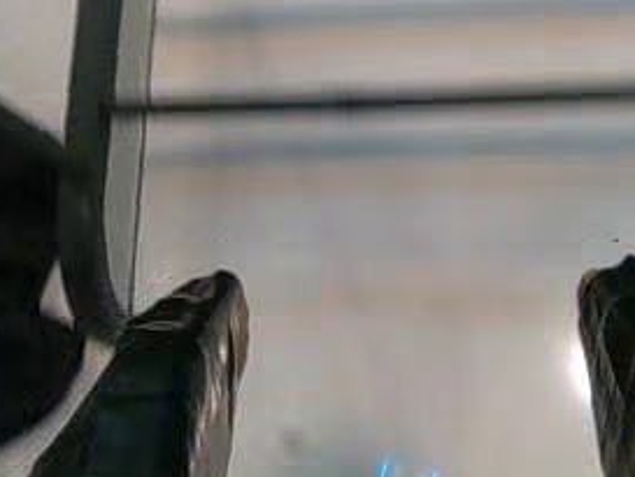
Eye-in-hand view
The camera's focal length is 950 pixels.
The camera depth at the spot at pixel <410, 352> is 25 inches.
From the camera's viewpoint, the closer of the spot at pixel <112, 373> and the spot at pixel <275, 424> is the spot at pixel <112, 373>.
The spot at pixel <624, 308> and the spot at pixel <205, 8> differ in depth, and the closer of them is the spot at pixel <624, 308>.
The spot at pixel <161, 243> appears at a camera distance of 26 inches.
